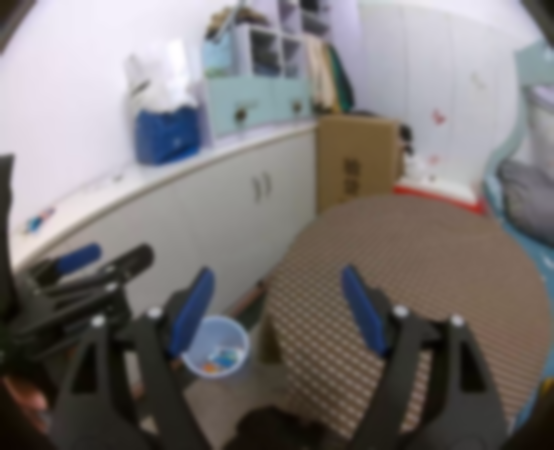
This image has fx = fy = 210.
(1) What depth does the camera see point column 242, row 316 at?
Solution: Approx. 99.3 cm
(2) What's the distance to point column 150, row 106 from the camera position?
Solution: Approx. 60.7 cm
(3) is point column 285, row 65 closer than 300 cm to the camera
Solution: Yes
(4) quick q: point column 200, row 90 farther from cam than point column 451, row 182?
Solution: No
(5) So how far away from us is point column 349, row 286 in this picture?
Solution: Approx. 10.2 cm
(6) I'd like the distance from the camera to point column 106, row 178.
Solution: Approx. 68.7 cm
